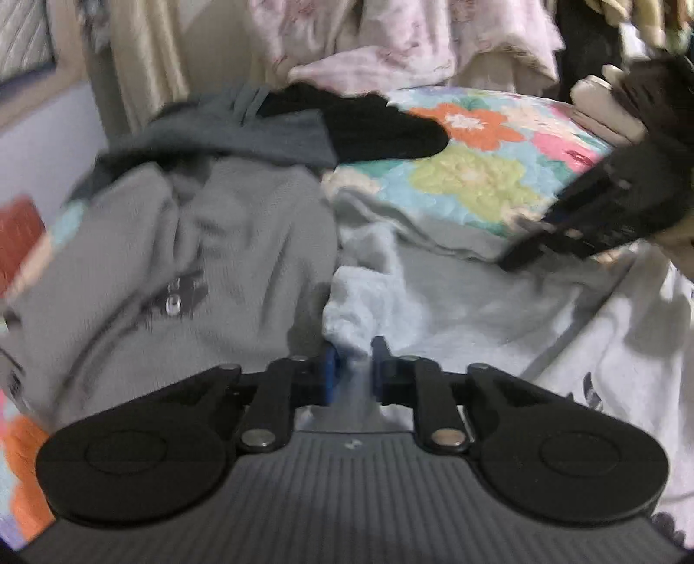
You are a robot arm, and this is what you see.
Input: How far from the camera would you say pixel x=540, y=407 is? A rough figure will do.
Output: 6 centimetres
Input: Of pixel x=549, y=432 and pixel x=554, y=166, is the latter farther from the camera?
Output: Yes
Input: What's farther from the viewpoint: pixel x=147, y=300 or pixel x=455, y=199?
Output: Pixel x=455, y=199
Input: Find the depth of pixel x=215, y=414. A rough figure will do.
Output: 7 centimetres
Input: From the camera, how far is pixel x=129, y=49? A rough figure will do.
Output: 56 centimetres
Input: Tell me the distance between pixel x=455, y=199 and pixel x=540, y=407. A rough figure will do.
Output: 25 centimetres
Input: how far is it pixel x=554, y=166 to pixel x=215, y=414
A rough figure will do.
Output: 43 centimetres
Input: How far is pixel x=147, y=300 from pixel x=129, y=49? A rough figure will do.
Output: 87 centimetres
